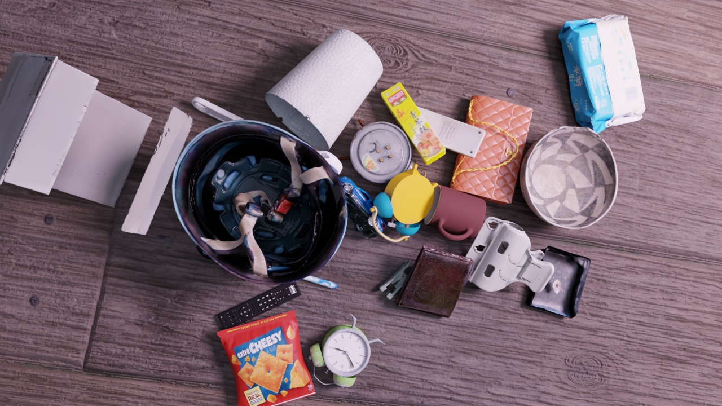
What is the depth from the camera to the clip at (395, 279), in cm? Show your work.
Opposite edges: (412, 261), (382, 292)
Actual size across the view ≈ 7.5 cm
Size in pixels = √((412 - 382)² + (292 - 261)²) = 43 px
Focal length ≈ 520 px
Depth = focal length · actual size / size in pixels = 520 · 7.5 / 43 = 90.7 cm
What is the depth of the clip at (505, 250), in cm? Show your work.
Opposite edges: (473, 269), (554, 269)
Actual size across the view ≈ 14.0 cm
Size in pixels = 554 - 473 = 81 px
Depth = focal length · actual size / size in pixels = 520 · 14.0 / 81 = 89.9 cm
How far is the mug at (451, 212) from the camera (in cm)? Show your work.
Opposite edges: (431, 207), (482, 224)
Actual size across the view ≈ 9.1 cm
Size in pixels = √((482 - 431)² + (224 - 207)²) = 54 px
Depth = focal length · actual size / size in pixels = 520 · 9.1 / 54 = 87.6 cm
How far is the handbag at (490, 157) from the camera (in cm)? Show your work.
Opposite edges: (503, 100), (480, 197)
Actual size across the view ≈ 17.6 cm
Size in pixels = √((503 - 480)² + (197 - 100)²) = 100 px
Depth = focal length · actual size / size in pixels = 520 · 17.6 / 100 = 91.5 cm
